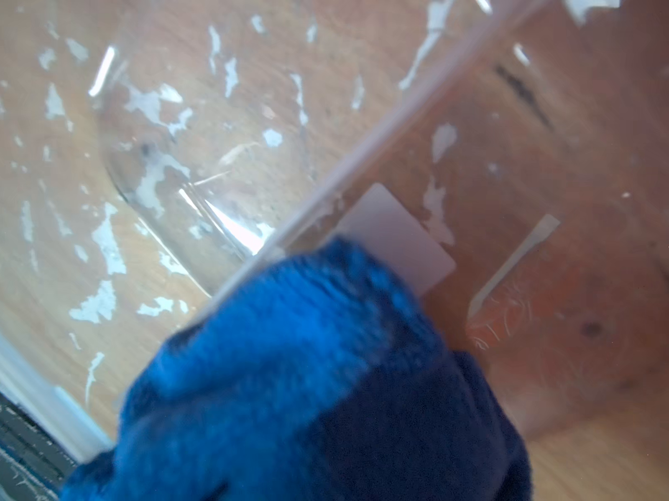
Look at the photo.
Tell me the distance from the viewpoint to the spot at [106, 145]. 10.4 cm
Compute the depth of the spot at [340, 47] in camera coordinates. 7.9 cm
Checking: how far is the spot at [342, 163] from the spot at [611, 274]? 8.0 cm
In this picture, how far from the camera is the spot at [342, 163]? 8.8 cm
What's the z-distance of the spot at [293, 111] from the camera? 8.6 cm
